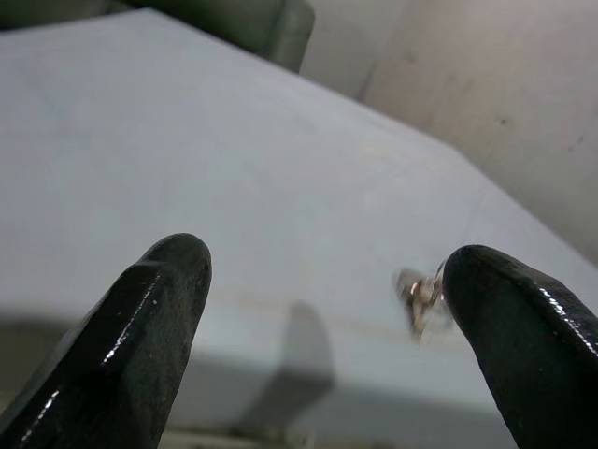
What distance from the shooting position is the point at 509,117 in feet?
3.065

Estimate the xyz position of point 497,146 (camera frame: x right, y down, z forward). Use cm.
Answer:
(48.3, -19.2, 94.1)

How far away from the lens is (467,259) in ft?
0.307

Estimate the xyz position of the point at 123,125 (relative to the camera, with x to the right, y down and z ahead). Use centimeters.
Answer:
(-12.4, -6.6, 25.5)

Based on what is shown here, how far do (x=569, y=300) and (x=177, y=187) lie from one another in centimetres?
19.7

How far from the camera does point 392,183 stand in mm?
436

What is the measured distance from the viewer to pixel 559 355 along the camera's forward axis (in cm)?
6.2

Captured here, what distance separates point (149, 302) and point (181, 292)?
1.3 cm

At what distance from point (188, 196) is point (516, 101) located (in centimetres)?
97.1

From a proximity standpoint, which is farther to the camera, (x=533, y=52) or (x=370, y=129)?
(x=533, y=52)

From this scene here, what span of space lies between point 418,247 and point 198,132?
20.2 centimetres

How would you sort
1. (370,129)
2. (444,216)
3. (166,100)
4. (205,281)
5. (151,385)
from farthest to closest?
(370,129) → (444,216) → (166,100) → (205,281) → (151,385)

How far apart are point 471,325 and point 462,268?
1.4cm

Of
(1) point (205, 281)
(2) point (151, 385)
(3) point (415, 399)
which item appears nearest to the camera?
(2) point (151, 385)

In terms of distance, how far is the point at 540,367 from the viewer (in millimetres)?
66

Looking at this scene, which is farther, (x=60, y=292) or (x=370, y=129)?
(x=370, y=129)

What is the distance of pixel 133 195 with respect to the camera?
19.3 cm

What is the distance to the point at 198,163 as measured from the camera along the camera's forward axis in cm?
25.7

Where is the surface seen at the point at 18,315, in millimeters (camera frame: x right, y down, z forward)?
(-88, 29, 114)

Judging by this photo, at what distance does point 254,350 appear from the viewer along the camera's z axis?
145mm

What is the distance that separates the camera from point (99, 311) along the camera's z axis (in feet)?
0.207

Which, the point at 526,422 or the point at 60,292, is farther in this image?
the point at 60,292
